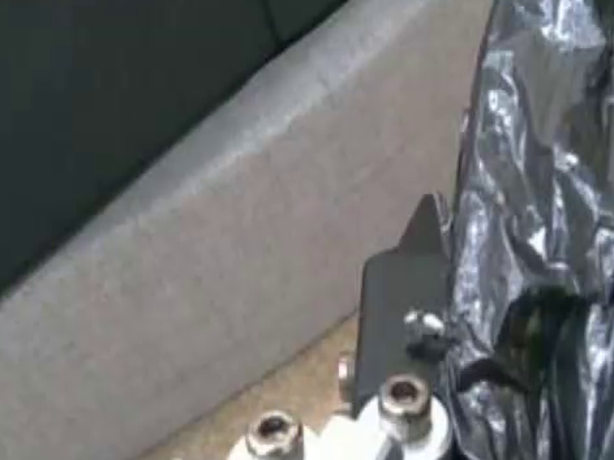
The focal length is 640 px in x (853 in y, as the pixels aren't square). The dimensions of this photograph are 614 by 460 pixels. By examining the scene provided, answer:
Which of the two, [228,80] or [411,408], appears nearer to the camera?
[411,408]

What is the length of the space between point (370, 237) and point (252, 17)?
0.427 ft

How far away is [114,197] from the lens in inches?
14.45

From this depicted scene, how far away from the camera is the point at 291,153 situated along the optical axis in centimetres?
37.0

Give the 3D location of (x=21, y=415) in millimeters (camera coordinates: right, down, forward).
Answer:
(-167, 83, 394)

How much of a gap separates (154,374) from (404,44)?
0.22m

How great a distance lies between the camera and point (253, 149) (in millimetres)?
361

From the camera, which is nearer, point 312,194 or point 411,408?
point 411,408

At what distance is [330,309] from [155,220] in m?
0.13

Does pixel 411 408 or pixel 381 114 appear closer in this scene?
pixel 411 408

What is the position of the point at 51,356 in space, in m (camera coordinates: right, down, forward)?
(-0.145, 0.055, 0.383)

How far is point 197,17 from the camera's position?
0.35 meters

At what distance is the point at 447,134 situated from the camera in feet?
1.37

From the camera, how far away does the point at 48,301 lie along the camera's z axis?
369 millimetres

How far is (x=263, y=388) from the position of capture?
0.43 meters

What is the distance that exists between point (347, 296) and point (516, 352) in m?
0.33

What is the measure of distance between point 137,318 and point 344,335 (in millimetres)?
138

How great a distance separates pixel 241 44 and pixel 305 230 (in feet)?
0.30

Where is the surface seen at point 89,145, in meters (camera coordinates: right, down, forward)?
(-0.113, -0.033, 0.349)

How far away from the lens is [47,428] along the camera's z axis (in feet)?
1.33

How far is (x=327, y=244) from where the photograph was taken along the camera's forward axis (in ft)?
1.33
